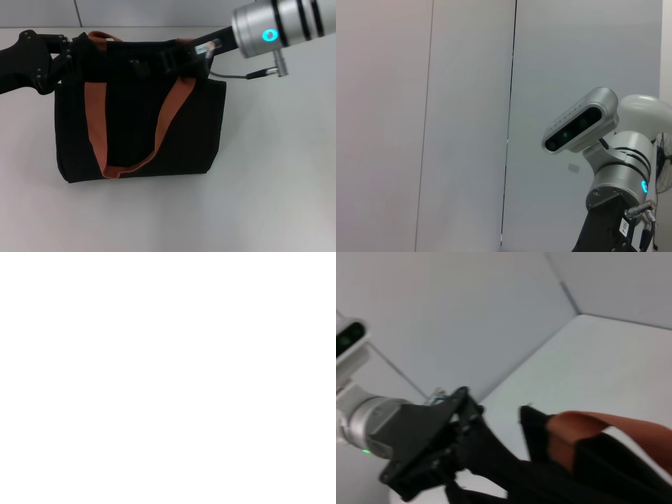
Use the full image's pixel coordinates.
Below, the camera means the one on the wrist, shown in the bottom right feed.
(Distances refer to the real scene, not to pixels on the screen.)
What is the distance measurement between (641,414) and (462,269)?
449 mm

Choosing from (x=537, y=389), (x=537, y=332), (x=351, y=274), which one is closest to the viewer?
(x=351, y=274)

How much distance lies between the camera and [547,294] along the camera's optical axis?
2.580ft

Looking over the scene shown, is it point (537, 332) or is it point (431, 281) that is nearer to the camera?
point (431, 281)

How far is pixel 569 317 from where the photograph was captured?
83.6 centimetres

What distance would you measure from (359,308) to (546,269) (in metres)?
0.421

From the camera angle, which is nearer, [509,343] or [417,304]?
[417,304]

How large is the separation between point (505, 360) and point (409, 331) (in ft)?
0.798

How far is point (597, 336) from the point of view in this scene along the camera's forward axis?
0.716 meters

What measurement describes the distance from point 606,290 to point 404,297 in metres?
0.422

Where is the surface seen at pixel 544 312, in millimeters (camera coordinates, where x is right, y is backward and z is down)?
(93, -801, -168)

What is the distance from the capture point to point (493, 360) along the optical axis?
78.6 centimetres

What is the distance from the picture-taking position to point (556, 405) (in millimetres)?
621

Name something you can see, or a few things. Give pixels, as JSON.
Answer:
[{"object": "orange strap", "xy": [583, 428]}, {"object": "black fabric", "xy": [546, 483]}]

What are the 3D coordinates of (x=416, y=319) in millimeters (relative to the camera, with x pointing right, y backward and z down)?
(-192, -669, -126)

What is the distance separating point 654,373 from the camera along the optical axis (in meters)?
0.536

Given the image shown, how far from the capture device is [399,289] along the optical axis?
63.6cm

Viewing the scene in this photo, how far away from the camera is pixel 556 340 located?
2.657 ft
